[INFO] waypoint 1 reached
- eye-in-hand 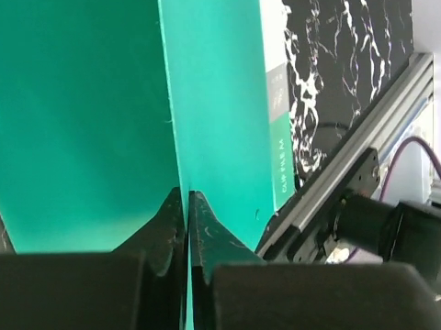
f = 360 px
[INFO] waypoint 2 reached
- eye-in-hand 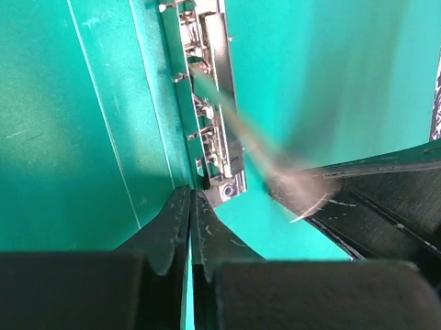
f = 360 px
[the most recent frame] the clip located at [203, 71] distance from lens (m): 0.132
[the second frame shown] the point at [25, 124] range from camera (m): 0.101
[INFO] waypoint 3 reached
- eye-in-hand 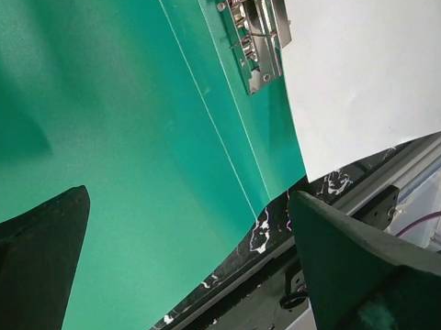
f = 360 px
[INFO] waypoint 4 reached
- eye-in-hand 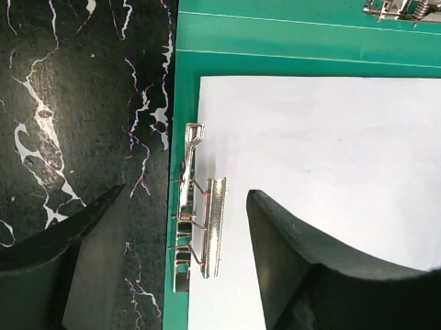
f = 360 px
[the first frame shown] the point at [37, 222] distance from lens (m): 0.188
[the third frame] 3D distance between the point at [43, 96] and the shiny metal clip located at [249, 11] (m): 0.113
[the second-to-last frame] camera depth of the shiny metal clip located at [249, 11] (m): 0.189
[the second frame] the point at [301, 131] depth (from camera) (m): 0.187
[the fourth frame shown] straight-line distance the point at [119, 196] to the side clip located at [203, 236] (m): 0.112
